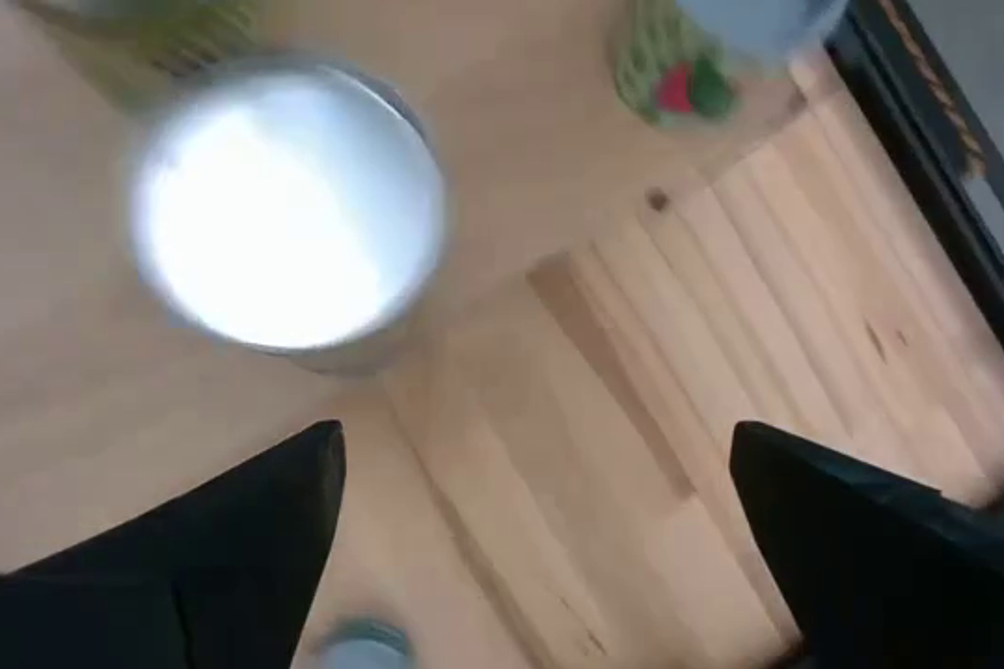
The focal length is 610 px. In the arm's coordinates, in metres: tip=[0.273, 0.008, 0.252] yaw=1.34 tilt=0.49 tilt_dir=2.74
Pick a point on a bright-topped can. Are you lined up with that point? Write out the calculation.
Bright-topped can: at (287, 205)
Spot straight below the gripper: (469, 419)
Error right in the picture ≈ -0.052 m
Error up in the picture ≈ 0.049 m
Picture right, in the arm's axes = (cos(yaw), sin(yaw)) = (cos(1.34), sin(1.34)) = (0.229, 0.973)
Picture up, in the arm's axes = (-sin(yaw), cos(yaw)) = (-0.973, 0.229)
Move = error right * picture right + error up * picture up = -0.052 * (0.229, 0.973) + 0.049 * (-0.973, 0.229) = (-0.060, -0.039) m
Target = tip + move = (0.273, 0.008) + (-0.060, -0.039) = (0.213, -0.031) m
Length of the move = sqrt((-0.060)^2 + (-0.039)^2) = 0.072 m
Lined up (within 0.02 m)? 0.072 >= 0.02, so no
